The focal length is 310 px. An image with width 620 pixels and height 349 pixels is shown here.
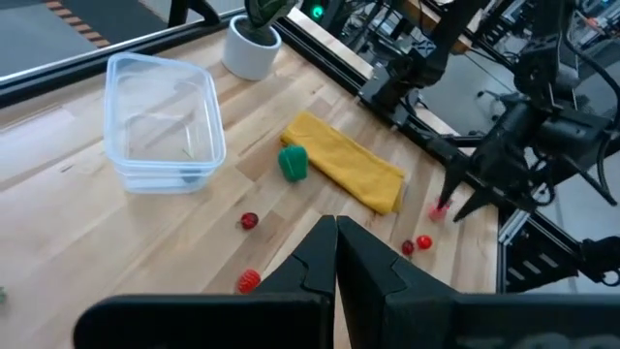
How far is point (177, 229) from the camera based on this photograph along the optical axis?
0.377 m

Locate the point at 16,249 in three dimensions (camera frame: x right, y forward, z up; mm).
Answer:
(-284, 299, -70)

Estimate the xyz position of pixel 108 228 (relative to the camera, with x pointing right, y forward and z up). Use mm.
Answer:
(-225, 344, -56)

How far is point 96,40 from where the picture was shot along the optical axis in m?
1.592

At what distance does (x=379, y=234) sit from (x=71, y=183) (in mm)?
426

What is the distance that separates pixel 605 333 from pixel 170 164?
0.349 m

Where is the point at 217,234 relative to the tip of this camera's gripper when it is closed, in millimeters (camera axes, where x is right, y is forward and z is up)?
(-129, 286, -52)

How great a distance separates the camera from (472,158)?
1.592 feet

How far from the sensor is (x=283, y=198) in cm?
47.2

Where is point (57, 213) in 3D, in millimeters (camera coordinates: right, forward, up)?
(-270, 330, -39)

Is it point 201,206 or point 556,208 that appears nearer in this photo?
point 201,206

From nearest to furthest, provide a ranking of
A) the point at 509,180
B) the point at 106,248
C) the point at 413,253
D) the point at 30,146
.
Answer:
the point at 106,248, the point at 30,146, the point at 509,180, the point at 413,253

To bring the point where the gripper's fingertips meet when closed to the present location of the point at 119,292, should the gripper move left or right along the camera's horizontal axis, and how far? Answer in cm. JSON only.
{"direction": "left", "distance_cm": 20.5}

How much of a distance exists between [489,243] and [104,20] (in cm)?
208.3

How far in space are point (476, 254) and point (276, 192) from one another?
406mm

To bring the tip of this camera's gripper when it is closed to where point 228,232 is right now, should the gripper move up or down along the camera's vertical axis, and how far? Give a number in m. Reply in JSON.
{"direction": "down", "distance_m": 0.051}

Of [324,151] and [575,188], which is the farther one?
[575,188]

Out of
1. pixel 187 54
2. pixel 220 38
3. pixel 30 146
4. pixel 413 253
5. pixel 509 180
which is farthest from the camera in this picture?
pixel 220 38

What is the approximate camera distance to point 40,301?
0.285m

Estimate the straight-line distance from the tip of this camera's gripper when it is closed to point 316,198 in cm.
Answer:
39.1

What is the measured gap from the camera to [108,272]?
0.321 m

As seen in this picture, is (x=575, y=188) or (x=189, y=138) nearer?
(x=189, y=138)

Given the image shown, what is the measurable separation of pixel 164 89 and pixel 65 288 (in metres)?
0.286

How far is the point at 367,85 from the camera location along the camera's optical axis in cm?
73.2

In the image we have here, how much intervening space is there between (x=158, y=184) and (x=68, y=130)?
0.141 meters

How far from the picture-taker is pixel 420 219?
582 millimetres

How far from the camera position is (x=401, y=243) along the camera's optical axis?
20.72 inches
